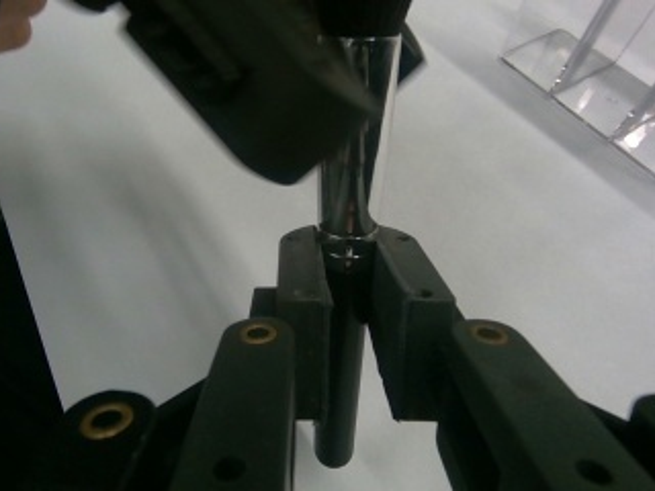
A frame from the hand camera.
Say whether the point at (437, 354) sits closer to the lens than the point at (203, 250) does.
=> yes
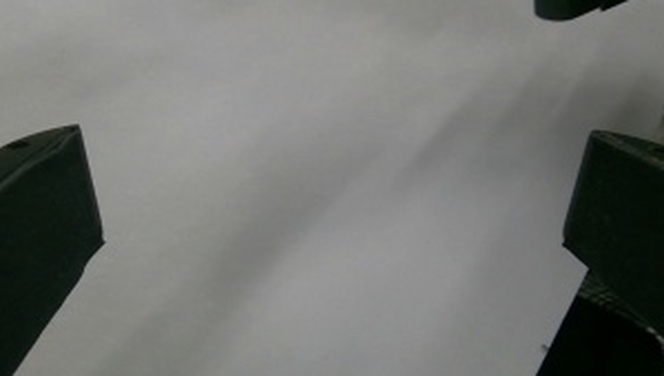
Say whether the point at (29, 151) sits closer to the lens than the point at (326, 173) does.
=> yes
